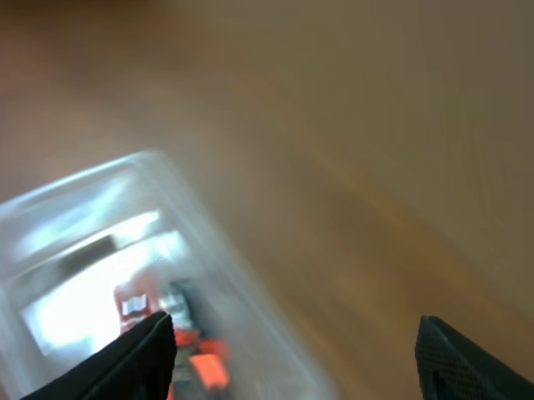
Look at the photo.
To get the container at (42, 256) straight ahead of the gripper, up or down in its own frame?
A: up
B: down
B
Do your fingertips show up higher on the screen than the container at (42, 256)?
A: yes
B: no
B
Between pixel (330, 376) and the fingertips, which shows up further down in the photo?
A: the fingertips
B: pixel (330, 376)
B
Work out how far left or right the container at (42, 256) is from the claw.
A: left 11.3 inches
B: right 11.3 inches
A
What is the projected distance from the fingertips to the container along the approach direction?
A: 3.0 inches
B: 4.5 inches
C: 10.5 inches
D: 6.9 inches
C
